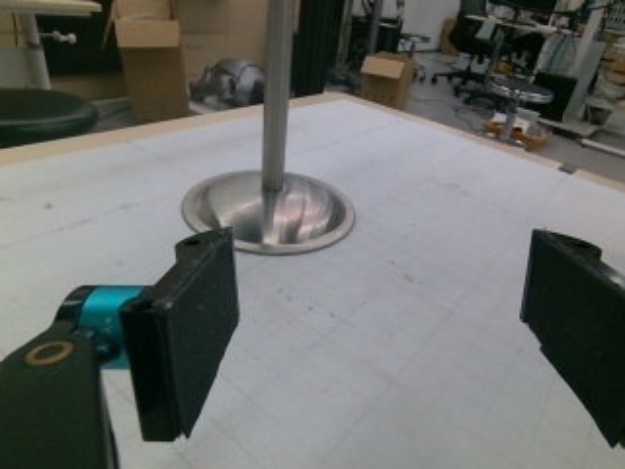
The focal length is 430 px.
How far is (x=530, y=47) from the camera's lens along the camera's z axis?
3.597 m

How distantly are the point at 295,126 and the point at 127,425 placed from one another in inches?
17.76

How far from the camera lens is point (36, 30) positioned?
5.704ft

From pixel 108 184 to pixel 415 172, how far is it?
0.316m

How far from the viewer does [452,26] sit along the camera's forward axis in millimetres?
4139

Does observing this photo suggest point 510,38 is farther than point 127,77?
Yes

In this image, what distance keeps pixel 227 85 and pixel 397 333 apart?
253.4cm

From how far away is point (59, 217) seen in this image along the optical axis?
0.333 meters

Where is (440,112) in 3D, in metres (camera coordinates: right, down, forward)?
(0.960, -0.913, 3.110)

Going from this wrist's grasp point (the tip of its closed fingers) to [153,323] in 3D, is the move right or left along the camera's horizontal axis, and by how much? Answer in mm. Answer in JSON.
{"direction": "left", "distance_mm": 42}

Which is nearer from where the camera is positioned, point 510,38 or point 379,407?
point 379,407

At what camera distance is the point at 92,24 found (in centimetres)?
227.5

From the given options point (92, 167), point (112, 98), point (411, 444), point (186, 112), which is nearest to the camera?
point (411, 444)

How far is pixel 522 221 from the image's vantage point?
408 millimetres

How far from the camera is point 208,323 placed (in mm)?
84

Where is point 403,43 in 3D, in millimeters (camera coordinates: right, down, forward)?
(891, -1860, 4079)

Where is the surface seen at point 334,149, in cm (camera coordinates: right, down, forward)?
(2.9, -10.4, 52.1)

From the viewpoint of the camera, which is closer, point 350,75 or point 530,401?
point 530,401

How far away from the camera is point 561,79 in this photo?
293.2cm

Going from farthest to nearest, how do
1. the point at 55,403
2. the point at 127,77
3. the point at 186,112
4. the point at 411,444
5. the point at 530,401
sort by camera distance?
1. the point at 186,112
2. the point at 127,77
3. the point at 530,401
4. the point at 411,444
5. the point at 55,403

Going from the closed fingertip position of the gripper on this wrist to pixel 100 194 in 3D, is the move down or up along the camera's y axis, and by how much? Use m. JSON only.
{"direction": "up", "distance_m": 0.041}

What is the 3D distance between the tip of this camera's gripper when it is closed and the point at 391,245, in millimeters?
237

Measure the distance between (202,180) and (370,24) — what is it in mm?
3504

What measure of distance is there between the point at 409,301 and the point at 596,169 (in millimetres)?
2839

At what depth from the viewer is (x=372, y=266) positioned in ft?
1.041

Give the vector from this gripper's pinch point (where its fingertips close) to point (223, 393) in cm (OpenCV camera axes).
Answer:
(-6.1, 7.2, 10.1)

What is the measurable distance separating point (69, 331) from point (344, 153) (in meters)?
0.462
